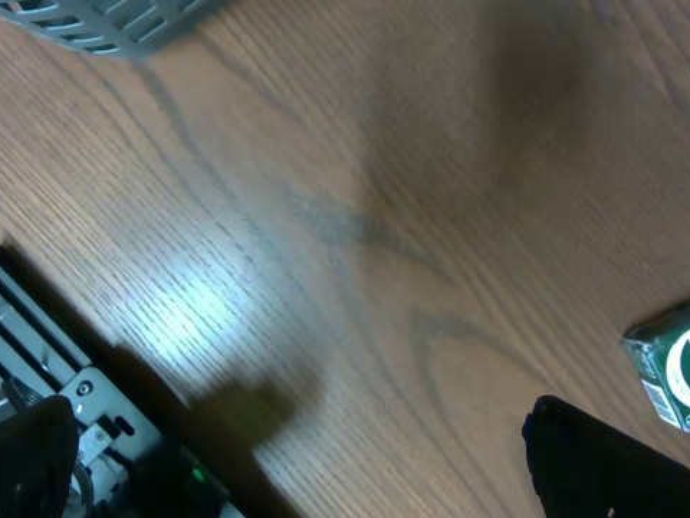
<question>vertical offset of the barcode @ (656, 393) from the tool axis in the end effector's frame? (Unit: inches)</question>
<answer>5.4 inches down</answer>
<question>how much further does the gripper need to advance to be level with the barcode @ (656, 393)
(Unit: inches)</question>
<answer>6.3 inches</answer>
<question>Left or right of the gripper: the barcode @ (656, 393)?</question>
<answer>Right</answer>
